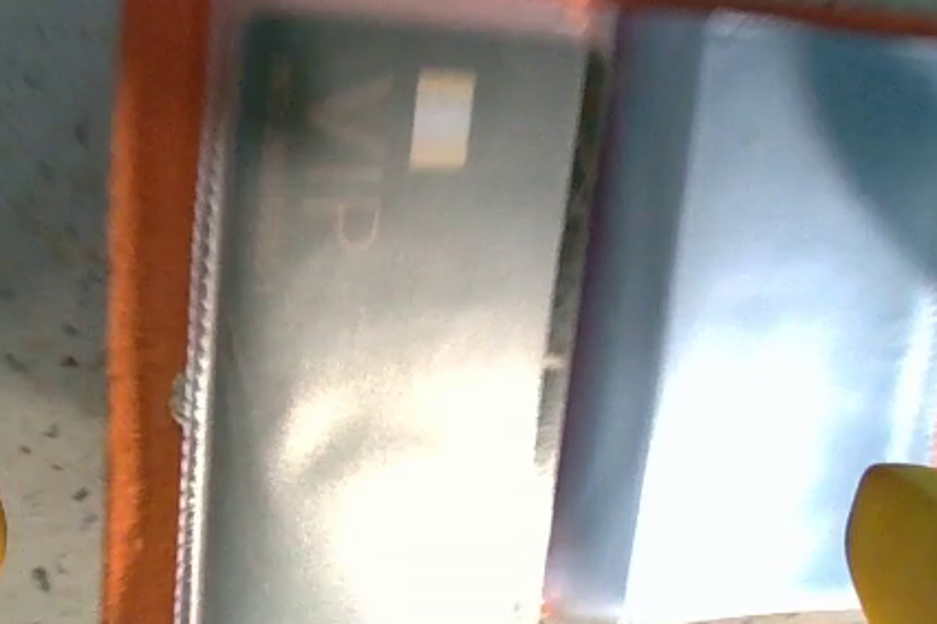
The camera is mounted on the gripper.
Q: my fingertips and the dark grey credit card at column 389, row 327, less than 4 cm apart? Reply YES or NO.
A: YES
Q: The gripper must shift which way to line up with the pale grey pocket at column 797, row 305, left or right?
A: Right
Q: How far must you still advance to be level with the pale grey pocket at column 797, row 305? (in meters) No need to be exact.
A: 0.04 m
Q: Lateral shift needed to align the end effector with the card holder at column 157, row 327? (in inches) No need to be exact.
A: Left by 1 in
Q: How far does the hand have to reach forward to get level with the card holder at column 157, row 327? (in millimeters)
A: 6 mm
